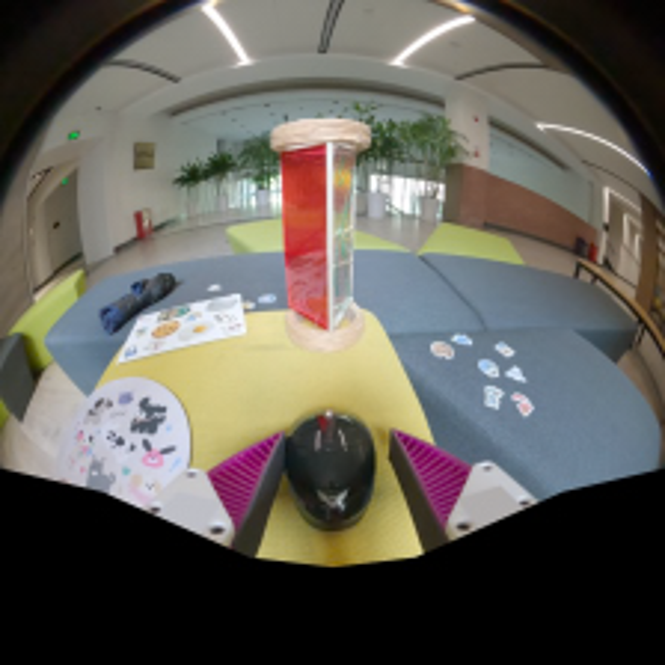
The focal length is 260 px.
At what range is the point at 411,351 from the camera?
1.274 ft

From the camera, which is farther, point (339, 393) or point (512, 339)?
point (512, 339)

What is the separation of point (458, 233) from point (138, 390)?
4.906ft

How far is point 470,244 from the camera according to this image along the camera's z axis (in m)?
1.02

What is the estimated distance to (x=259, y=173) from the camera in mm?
5190

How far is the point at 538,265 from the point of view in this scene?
251.1 cm

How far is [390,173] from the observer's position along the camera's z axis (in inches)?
163.92

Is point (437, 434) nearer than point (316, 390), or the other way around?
point (316, 390)

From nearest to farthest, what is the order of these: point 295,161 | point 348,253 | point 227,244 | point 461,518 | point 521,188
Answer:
point 461,518 < point 295,161 < point 348,253 < point 227,244 < point 521,188

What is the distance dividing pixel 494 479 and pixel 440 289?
23.15 inches

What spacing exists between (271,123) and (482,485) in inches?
278.93

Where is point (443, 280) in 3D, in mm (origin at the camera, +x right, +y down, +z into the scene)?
(304, -141, 658)

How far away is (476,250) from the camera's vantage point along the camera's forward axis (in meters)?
0.94

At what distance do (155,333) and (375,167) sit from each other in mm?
4977

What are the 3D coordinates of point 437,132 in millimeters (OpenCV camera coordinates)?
(1663, -3165, 2906)

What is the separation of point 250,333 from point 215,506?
0.929ft

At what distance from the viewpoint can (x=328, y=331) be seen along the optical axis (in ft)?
0.99

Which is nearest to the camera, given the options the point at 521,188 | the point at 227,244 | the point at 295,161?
the point at 295,161

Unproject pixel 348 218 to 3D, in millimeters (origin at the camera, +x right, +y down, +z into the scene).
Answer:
(17, -122, 261)

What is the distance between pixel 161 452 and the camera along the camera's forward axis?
17.6 cm

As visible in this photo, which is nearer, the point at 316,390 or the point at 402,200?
the point at 316,390

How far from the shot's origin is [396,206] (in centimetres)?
453.2

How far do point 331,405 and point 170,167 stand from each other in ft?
22.59
